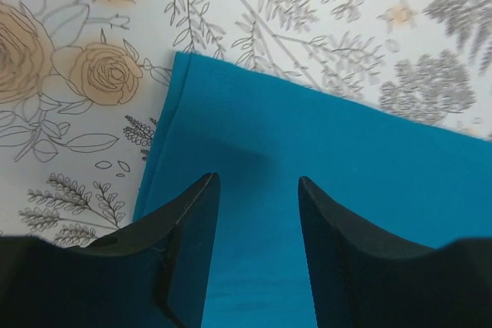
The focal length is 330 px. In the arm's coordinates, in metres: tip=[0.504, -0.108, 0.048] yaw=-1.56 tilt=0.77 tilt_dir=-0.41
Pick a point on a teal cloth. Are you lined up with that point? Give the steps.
Teal cloth: at (434, 185)
Where the gripper would land if it went straight down: (241, 169)
Offset right in the image ≈ 0.135 m
Offset up in the image ≈ -0.023 m
Image right, in the arm's axes = (cos(yaw), sin(yaw)) = (cos(-1.56), sin(-1.56)) = (0.011, -1.000)
Image up, in the arm's axes = (-sin(yaw), cos(yaw)) = (1.000, 0.011)
Move = offset right × image right + offset up × image up = 0.135 × (0.011, -1.000) + (-0.023) × (1.000, 0.011) = (-0.022, -0.135) m
Target = tip + move = (0.504, -0.108) + (-0.022, -0.135) = (0.482, -0.243) m
Distance to move = √((-0.022)² + (-0.135)²) = 0.137 m
Lined up (within 0.02 m)? 0.137 ≥ 0.02, so no
